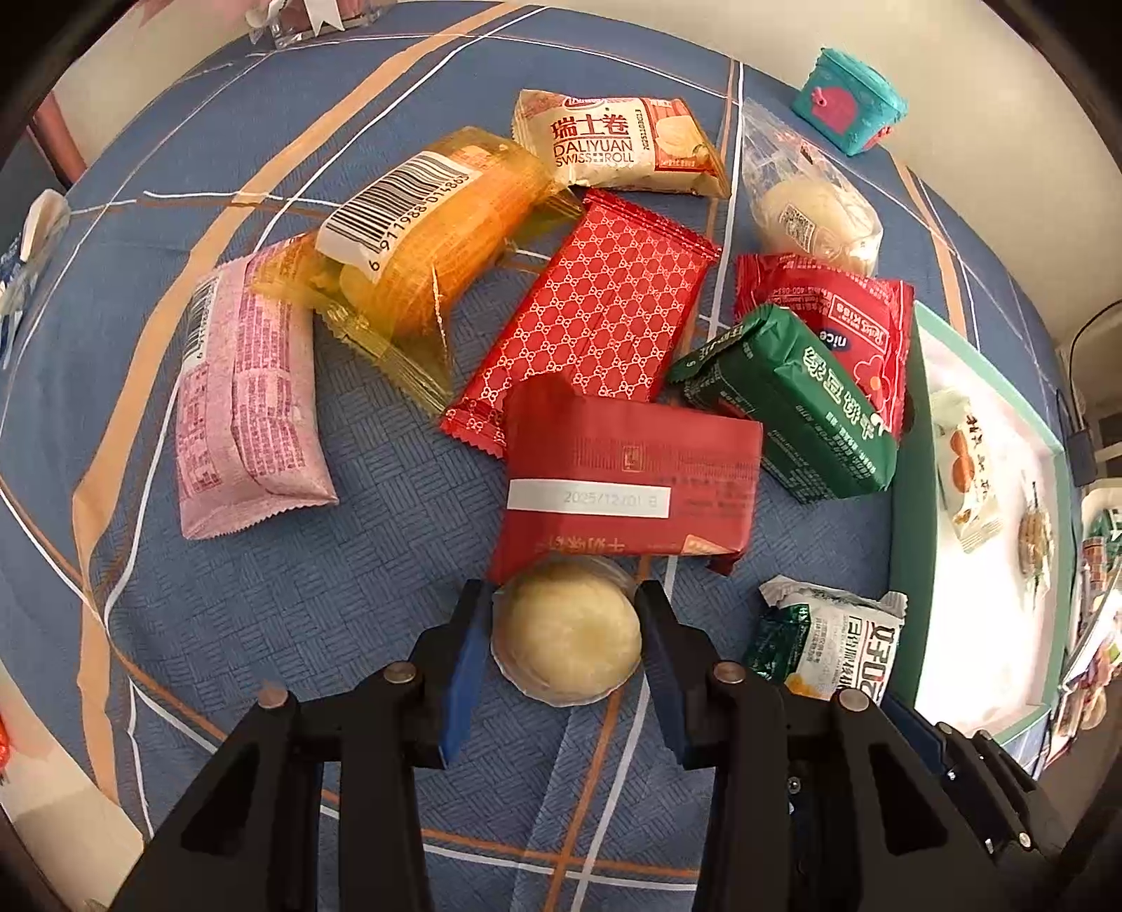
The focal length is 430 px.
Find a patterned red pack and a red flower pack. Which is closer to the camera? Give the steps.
Patterned red pack: at (596, 314), depth ≈ 13.7 cm
Red flower pack: at (856, 329), depth ≈ 11.6 cm
Comparison: 11.6 < 13.7
Answer: red flower pack
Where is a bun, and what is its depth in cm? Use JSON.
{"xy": [814, 202], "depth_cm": 11.5}
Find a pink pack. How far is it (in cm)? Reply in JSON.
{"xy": [237, 406], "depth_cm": 9.1}
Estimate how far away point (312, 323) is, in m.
0.119
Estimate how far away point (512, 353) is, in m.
0.131
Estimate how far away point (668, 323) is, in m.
0.140
